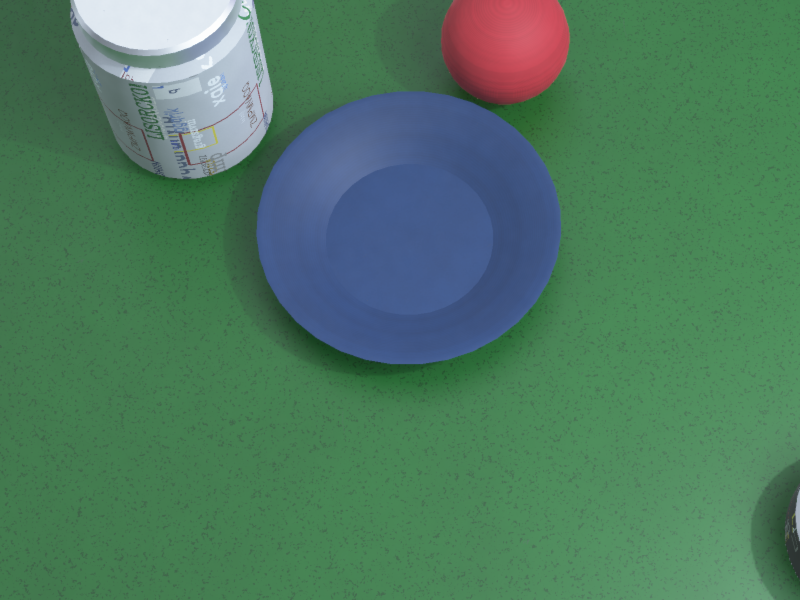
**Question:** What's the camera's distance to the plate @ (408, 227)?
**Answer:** Looks like 82.0 centimetres.

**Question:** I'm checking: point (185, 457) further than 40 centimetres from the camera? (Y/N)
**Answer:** Y.

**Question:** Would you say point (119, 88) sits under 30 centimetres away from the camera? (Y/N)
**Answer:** N.

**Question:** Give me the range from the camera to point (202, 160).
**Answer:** Close to 81.8 centimetres.

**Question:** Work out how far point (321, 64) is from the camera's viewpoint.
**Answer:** Estimated at 86.6 centimetres.

